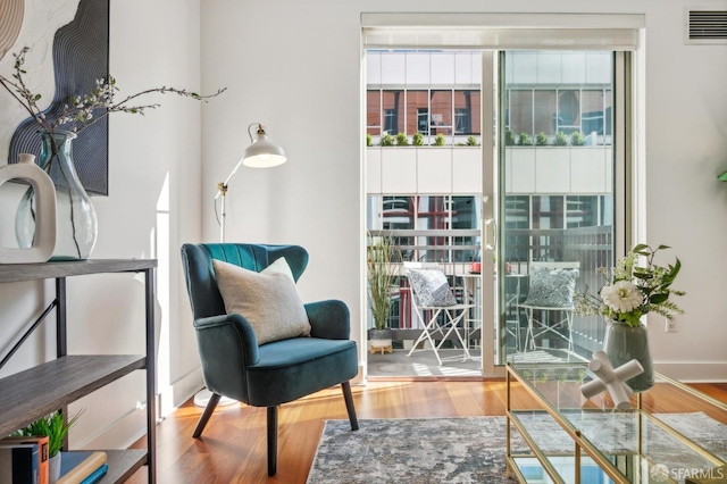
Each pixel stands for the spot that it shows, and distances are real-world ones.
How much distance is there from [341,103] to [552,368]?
2175 mm

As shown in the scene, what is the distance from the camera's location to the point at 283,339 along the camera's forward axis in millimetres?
2363

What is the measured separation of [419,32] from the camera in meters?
3.26

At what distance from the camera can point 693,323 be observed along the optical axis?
322 cm

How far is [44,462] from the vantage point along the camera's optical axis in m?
1.19

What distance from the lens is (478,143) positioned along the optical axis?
507 cm

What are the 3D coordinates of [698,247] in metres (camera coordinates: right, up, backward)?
(2.24, -0.03, -3.23)

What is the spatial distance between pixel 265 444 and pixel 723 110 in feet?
11.6

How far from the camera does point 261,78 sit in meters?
3.26

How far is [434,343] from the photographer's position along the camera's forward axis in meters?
4.52

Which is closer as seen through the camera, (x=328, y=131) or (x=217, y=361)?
(x=217, y=361)

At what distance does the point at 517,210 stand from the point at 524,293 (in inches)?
22.9

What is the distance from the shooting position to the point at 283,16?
3.25m

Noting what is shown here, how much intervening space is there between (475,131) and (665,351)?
2.92 meters

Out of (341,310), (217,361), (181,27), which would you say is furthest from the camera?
(181,27)

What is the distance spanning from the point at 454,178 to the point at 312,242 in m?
2.22

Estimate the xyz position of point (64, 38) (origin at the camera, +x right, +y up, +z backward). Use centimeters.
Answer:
(-109, 74, -176)

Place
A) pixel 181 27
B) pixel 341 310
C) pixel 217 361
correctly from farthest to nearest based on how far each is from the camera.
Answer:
pixel 181 27, pixel 341 310, pixel 217 361

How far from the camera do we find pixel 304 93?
3.26 m

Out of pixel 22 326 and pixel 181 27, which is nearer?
pixel 22 326

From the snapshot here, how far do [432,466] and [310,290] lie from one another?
1.54 m

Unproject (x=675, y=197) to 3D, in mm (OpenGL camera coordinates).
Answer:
(2090, 301, -3240)

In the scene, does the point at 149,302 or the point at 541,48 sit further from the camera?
the point at 541,48
